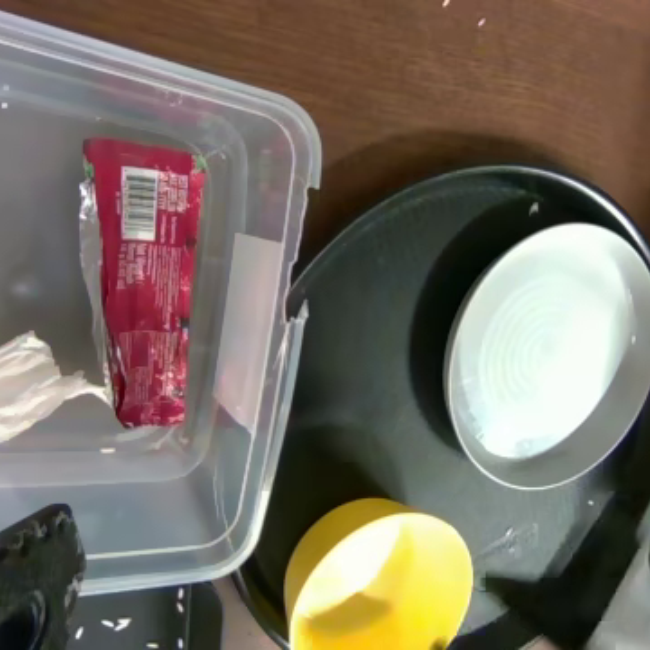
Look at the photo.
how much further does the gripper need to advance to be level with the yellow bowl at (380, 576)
Looks like 20.7 cm.
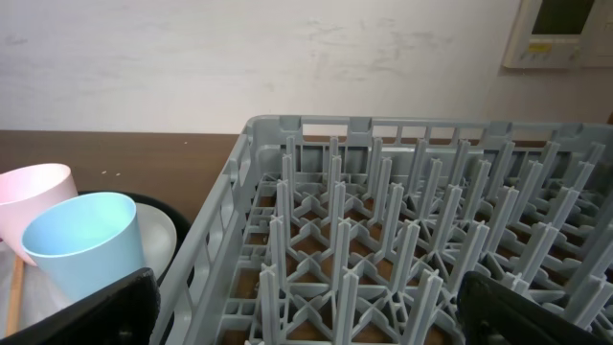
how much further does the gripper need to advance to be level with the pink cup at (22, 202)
Looks like 15.8 cm.
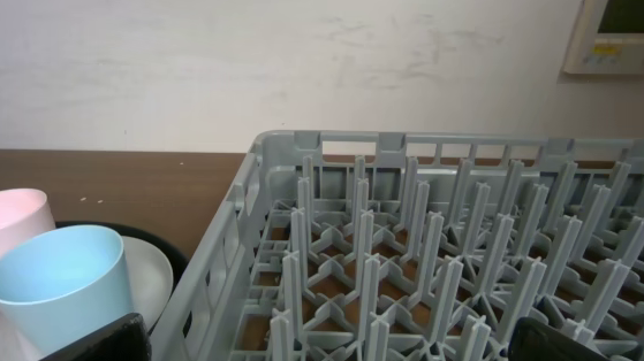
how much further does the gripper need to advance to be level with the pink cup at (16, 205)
Looks like 21.1 cm.
